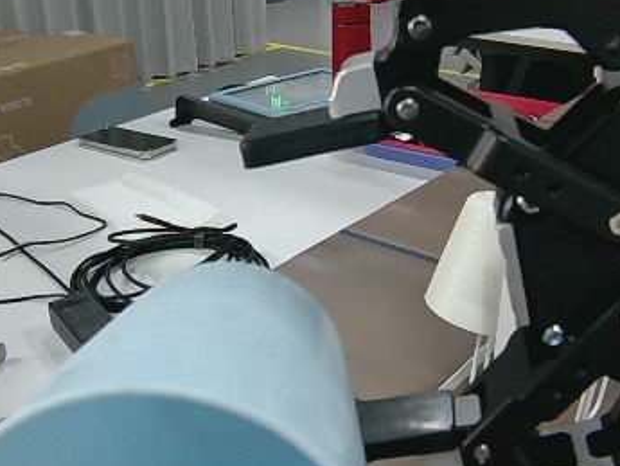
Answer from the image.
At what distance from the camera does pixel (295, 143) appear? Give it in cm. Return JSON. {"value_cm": 21.0}
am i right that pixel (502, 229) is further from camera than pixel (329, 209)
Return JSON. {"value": false}
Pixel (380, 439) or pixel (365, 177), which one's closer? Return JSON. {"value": "pixel (380, 439)"}
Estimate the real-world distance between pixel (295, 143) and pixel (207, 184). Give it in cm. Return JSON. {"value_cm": 103.8}
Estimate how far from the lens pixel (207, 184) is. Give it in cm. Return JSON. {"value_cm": 123.6}
